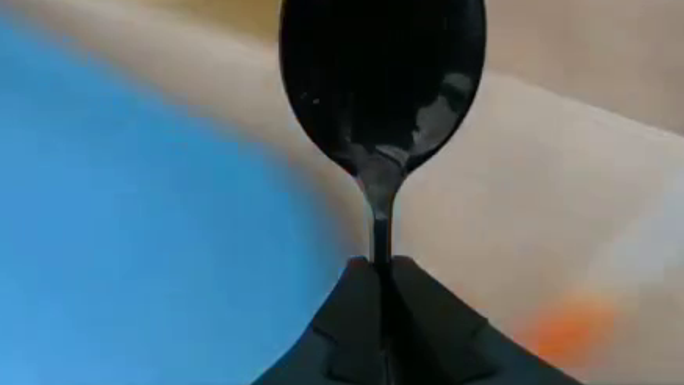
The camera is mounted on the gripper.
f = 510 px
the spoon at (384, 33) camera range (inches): 3.7
